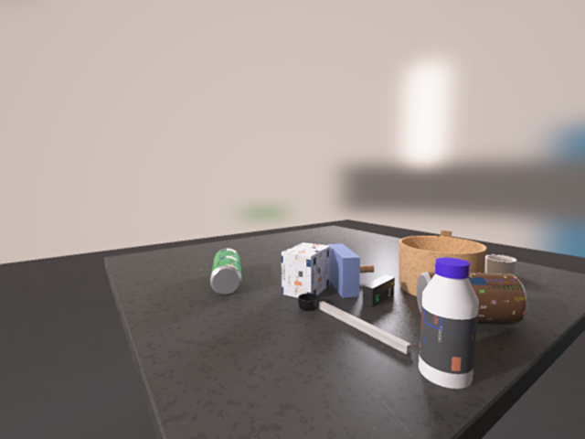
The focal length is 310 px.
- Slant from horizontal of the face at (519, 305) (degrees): 83
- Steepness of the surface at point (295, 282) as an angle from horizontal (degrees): 90
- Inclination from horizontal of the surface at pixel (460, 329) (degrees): 90
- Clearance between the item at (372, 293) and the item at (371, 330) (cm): 5.7
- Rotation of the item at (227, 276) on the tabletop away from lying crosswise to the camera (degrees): 79
